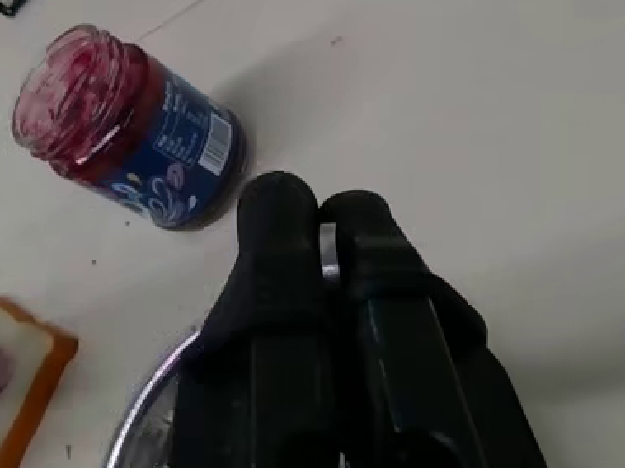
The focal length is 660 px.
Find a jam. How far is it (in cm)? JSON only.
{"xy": [104, 114], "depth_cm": 22.9}
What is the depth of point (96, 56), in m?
0.233
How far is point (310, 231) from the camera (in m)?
0.083
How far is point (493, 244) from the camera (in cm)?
18.4
